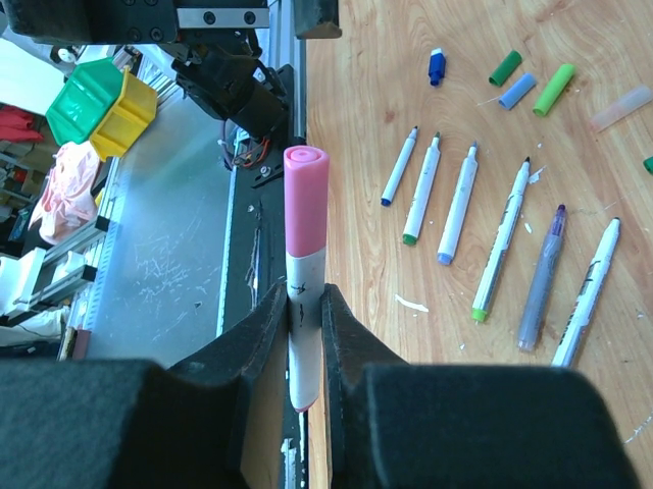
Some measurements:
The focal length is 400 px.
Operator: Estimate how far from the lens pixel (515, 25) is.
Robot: 36.7cm
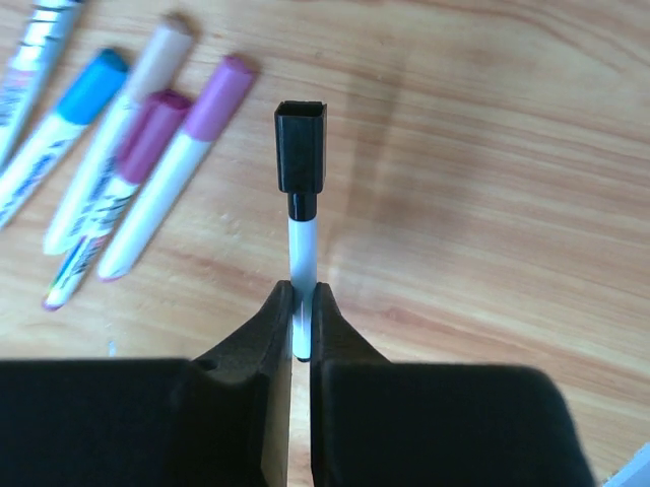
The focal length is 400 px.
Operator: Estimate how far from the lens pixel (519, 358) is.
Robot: 18.6cm
